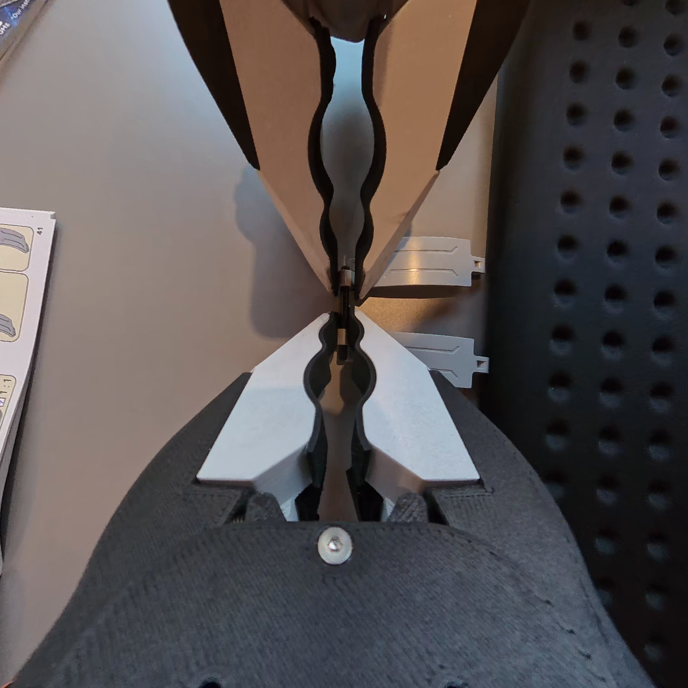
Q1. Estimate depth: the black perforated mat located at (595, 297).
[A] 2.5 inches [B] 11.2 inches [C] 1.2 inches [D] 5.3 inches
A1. D

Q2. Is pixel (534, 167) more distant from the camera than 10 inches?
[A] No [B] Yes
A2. A

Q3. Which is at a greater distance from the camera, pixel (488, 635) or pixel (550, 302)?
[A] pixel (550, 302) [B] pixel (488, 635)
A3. A

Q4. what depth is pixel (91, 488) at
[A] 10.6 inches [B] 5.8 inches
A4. B

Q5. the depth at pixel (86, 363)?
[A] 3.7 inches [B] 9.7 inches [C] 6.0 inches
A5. C

